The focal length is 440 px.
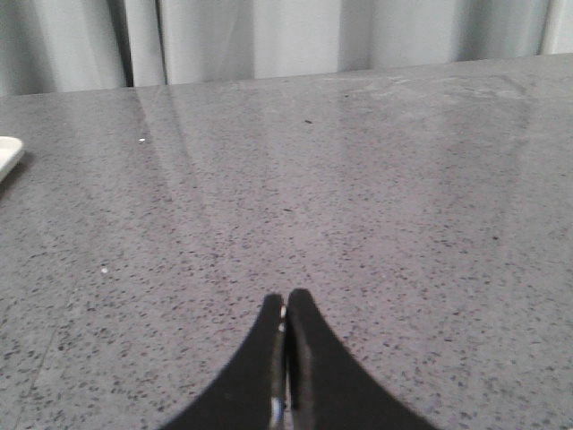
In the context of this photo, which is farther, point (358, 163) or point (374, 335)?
point (358, 163)

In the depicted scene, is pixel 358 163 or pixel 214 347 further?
pixel 358 163

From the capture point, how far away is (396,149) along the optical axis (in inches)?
14.96

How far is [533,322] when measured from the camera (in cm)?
20.3

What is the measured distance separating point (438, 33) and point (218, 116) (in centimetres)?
36.9

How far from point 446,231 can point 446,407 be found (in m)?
0.122

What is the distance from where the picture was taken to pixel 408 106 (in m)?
0.477

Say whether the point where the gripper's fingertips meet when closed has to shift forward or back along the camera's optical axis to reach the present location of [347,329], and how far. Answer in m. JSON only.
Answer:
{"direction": "forward", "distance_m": 0.086}

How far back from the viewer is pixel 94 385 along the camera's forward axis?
0.182m

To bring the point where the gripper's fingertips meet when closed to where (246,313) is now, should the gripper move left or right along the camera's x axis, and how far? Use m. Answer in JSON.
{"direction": "left", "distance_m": 0.021}

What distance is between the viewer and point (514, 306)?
0.694 ft

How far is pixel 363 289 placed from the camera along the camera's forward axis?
0.741ft

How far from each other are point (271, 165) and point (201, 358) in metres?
0.198

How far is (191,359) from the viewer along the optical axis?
0.627 ft

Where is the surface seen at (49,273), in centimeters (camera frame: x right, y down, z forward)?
(-13.0, 3.8, 24.8)

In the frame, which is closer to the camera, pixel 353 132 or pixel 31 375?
pixel 31 375

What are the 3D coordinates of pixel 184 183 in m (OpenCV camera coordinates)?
(-0.076, -0.017, 0.340)

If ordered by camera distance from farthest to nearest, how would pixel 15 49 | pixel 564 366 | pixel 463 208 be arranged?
pixel 15 49
pixel 463 208
pixel 564 366

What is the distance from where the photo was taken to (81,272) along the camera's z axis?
247 mm

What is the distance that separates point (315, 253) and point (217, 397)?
0.613 feet

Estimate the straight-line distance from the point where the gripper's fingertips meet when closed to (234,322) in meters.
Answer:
0.099

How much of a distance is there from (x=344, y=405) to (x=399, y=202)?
0.247m

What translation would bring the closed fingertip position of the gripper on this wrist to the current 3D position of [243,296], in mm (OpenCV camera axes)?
(-23, 15, 107)

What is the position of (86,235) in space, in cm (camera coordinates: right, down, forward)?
(-12.5, 1.9, 28.1)

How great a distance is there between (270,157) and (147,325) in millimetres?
200

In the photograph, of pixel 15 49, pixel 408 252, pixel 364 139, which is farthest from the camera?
pixel 15 49

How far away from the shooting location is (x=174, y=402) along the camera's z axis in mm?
173
